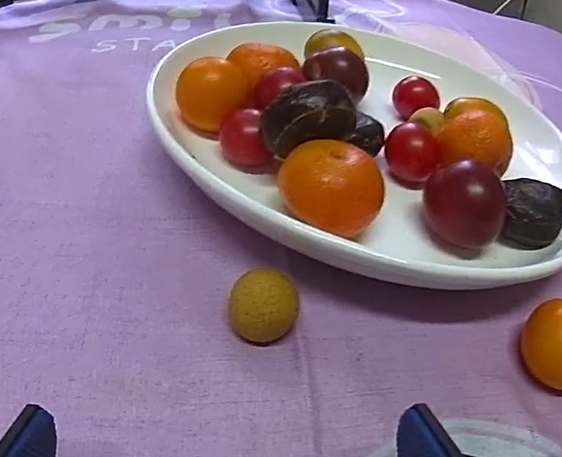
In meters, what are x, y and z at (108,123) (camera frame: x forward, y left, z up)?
(0.257, 0.097, 0.062)

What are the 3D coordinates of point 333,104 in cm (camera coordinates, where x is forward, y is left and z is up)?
(19.3, -2.2, 5.1)

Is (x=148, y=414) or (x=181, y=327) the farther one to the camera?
(x=181, y=327)

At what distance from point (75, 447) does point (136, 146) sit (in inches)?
6.37

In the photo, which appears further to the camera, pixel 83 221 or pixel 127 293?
pixel 83 221

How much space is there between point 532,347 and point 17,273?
21.0cm

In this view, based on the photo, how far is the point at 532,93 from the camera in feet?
1.246

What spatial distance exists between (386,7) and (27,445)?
522mm

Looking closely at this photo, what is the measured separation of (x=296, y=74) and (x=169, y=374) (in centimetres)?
15.9

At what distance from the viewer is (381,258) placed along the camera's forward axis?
0.158 metres

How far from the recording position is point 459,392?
0.164 m

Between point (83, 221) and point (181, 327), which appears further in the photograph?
point (83, 221)

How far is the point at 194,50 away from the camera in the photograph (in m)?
0.278

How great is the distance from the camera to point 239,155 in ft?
0.727

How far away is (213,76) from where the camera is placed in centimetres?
22.8

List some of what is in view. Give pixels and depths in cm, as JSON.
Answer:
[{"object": "small orange", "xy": [560, 345], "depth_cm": 15.9}, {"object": "small yellow-brown fruit", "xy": [264, 306], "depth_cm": 16.0}]

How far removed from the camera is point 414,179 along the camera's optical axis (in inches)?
9.28

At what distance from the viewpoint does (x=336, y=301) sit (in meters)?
0.187
